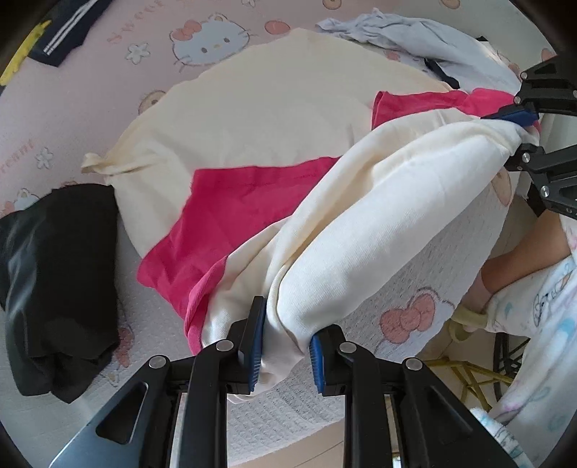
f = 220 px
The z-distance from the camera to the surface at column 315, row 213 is 11.7cm.
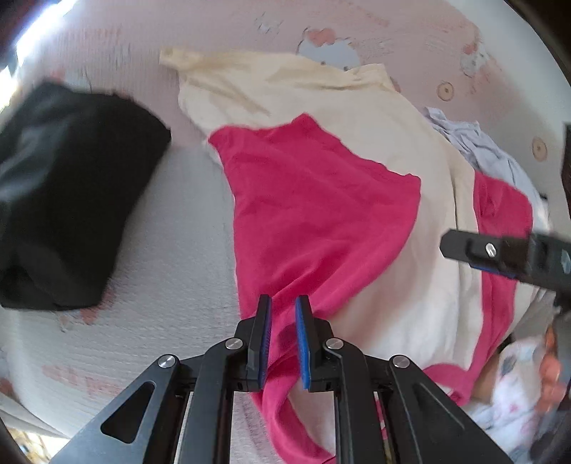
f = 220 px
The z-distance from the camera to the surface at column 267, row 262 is 15.3cm.
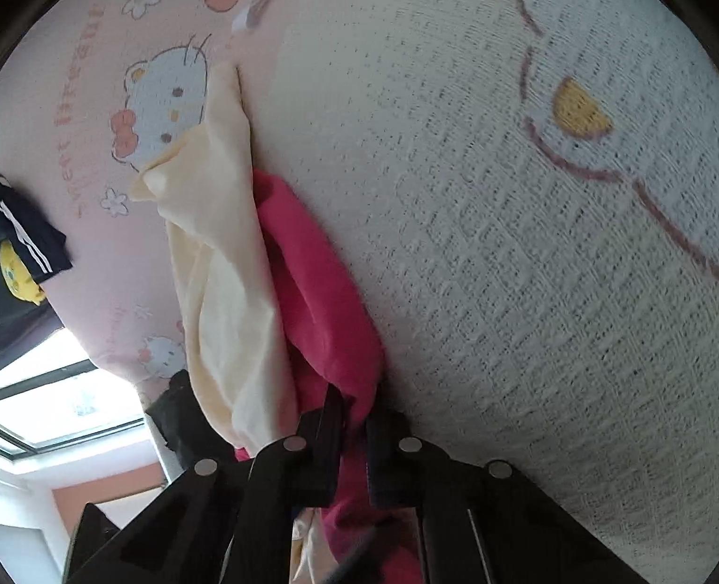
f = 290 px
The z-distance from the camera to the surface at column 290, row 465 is 6.7cm.
